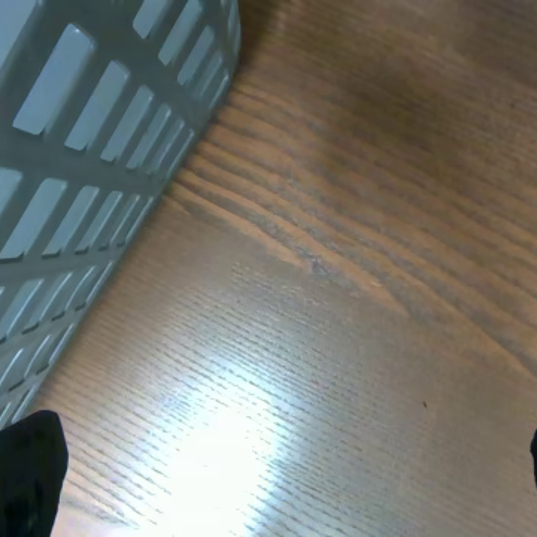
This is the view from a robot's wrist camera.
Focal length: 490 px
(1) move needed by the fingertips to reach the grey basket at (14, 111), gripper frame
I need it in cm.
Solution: Go 5.9 centimetres left, 5.7 centimetres up and 3.6 centimetres forward.
